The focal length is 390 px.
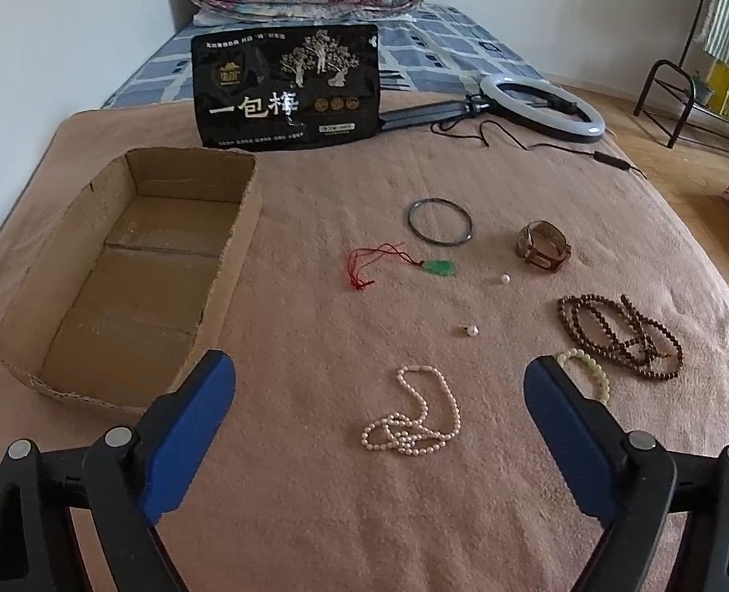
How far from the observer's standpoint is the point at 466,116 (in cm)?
54.4

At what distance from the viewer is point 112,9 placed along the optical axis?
0.512 metres

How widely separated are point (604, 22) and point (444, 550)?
221.2cm

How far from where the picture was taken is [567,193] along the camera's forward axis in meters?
0.453

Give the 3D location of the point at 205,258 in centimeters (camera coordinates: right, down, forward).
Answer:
(-14.5, -3.2, 33.5)

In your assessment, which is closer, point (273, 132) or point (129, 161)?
point (129, 161)

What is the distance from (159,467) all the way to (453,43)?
113.7 cm

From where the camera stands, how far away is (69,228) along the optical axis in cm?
28.3

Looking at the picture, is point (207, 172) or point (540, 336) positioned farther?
point (207, 172)

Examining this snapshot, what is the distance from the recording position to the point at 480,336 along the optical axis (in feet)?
1.034

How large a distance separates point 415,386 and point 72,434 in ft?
0.896

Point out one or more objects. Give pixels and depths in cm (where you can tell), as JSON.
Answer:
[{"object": "pearl necklace", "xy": [414, 418]}, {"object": "pink blanket", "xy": [312, 515], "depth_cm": 22.4}, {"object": "red-corded green pendant", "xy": [442, 266], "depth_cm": 35.9}, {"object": "black pouch", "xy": [285, 85], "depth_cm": 42.0}, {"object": "cardboard box", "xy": [133, 269], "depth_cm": 32.0}, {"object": "dark bangle", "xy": [438, 221]}]

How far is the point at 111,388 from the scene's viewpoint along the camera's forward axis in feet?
0.821

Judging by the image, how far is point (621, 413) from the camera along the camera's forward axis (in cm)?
27.1

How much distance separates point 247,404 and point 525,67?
3.283ft

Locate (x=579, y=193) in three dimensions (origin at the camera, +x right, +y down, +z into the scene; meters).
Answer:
(0.289, -0.131, 0.455)

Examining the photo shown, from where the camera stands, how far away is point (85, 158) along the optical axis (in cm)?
42.7

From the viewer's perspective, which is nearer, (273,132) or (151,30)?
(273,132)
